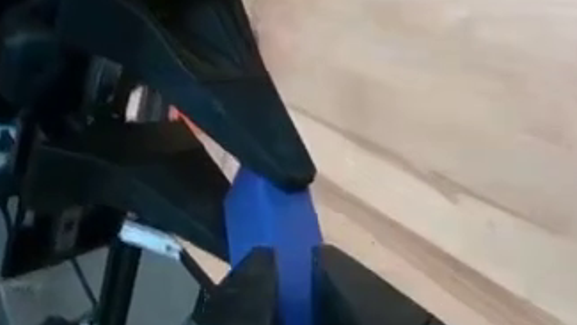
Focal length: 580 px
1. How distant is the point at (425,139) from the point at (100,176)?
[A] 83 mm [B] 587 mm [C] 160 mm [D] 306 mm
[D]
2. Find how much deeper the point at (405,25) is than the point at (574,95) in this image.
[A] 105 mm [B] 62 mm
[A]
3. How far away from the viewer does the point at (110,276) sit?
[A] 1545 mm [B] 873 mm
[B]
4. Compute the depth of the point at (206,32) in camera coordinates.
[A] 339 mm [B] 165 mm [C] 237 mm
[B]
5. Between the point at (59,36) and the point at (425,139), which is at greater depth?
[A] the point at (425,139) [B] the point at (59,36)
[A]
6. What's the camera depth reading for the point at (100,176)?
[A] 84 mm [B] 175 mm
[B]
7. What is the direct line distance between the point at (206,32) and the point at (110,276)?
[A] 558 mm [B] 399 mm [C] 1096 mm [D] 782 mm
[D]
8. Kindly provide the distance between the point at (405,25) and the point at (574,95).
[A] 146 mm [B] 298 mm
[A]
